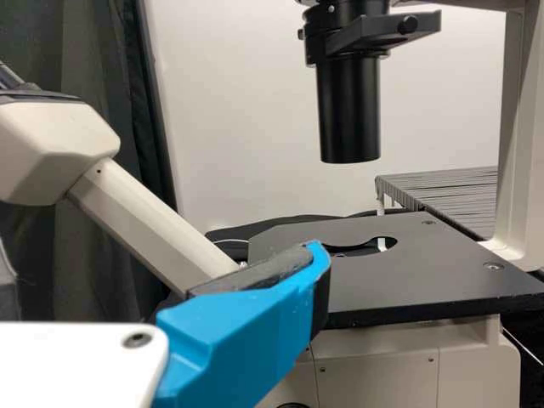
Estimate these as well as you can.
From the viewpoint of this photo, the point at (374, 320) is 22.9 cm away.
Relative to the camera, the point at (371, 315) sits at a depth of 22.9 cm.
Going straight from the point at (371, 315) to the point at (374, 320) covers 0.3 cm.
